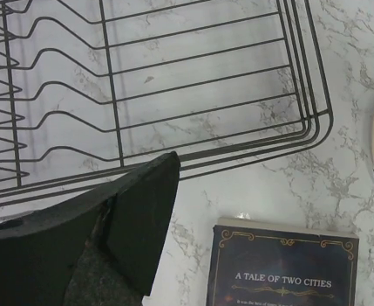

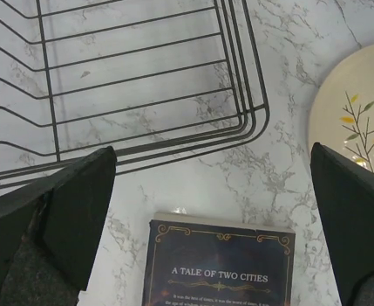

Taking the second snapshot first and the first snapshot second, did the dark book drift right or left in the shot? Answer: Right.
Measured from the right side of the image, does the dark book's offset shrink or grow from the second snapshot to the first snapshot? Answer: Shrink.
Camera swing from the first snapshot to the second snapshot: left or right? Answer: Right.
